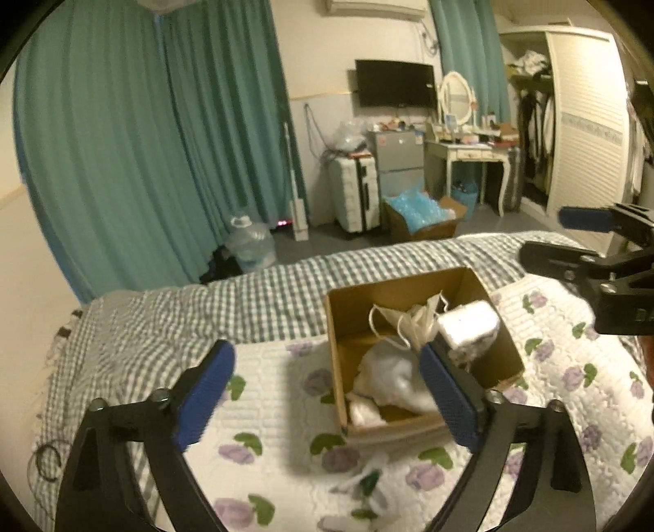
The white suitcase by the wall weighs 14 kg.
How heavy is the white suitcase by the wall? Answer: The white suitcase weighs 14 kg.
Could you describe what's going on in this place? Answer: This is a bedroom seen from above a bed, with dark gripper jaws with blue pads in the foreground. An open cardboard box holding white plastic-wrapped items sits on a floral quilted cover. Behind the bed are teal curtains, a suitcase, a dressing table and an open wardrobe.
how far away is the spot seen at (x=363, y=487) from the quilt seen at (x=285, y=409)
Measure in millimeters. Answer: 157 millimetres.
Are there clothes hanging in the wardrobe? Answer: Yes, there are
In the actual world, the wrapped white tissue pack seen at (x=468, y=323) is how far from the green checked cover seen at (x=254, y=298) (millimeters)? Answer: 400 millimetres.
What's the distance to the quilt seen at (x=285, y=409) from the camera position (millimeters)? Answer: 322 millimetres.
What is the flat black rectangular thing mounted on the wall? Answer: A television
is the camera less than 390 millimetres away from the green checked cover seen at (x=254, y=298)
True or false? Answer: False.
